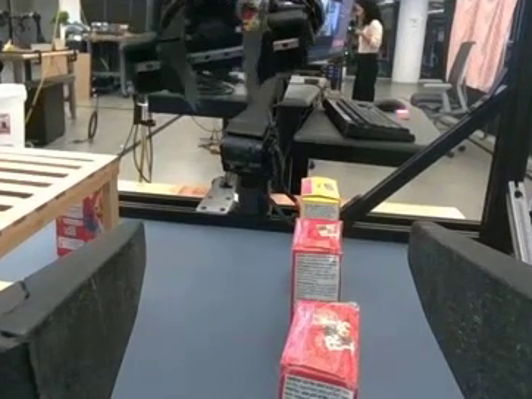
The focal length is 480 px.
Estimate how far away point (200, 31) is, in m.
0.47
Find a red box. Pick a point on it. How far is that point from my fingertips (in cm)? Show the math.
Where the fingertips would meet: at (280, 241), depth ≈ 11.0 cm
Red box: at (318, 387), depth ≈ 25.1 cm
Forward = object depth - fingertip depth = 25.1 - 11.0 = 14.1 cm
Right of the fingertips ≈ 3.3 cm
Down from the fingertips ≈ 10.3 cm
Total distance = √(forward² + right² + down²) = √(14.1² + 3.3² + 10.3²) = 17.8 cm
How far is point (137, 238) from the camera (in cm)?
9.8
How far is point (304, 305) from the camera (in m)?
0.31
